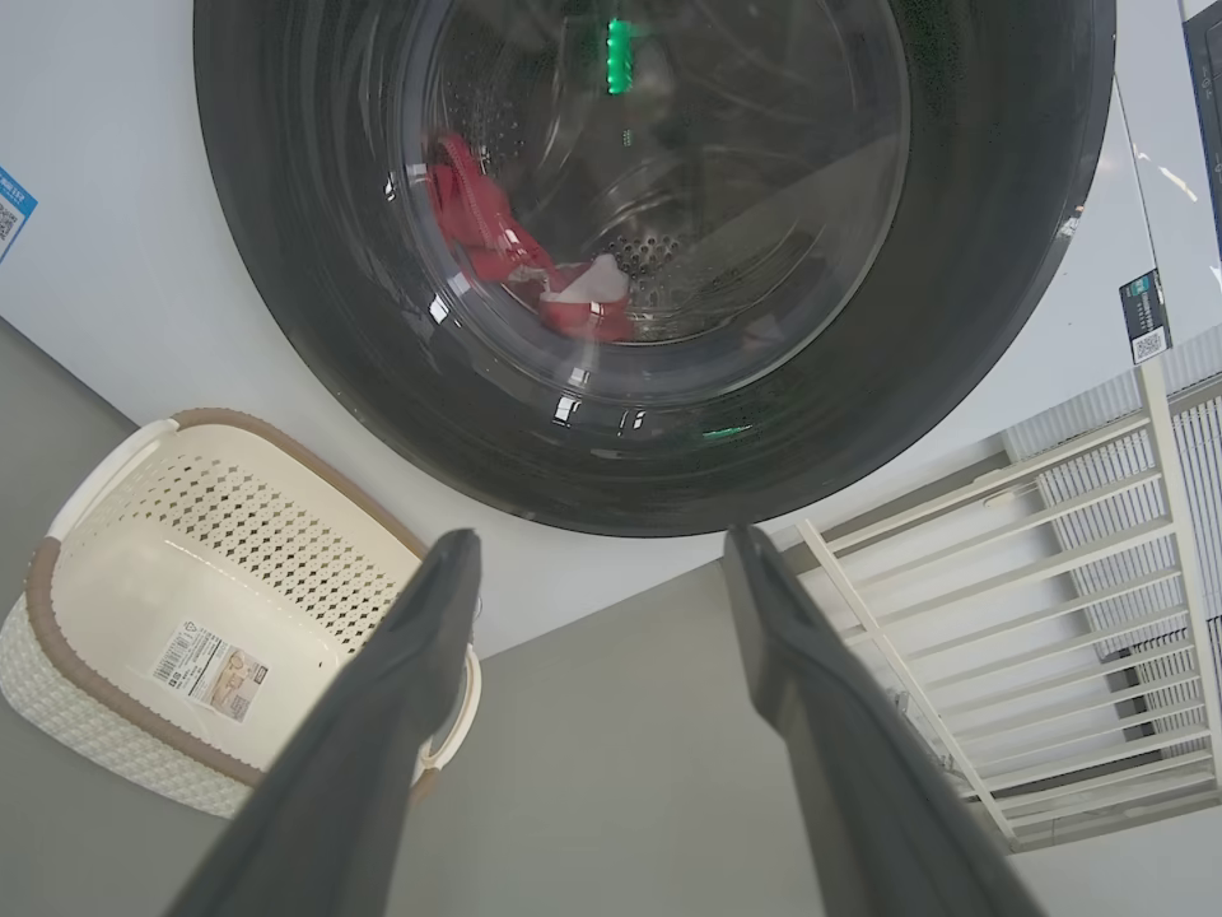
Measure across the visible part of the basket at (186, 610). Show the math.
Physical span ≈ 24.5 cm
Endpoints: (80, 753), (306, 451)
Apparent span = √((306 - 80)² + (753 - 451)²) = 377 px
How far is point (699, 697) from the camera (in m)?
1.24
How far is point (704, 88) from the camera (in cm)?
40.1
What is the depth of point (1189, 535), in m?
1.45
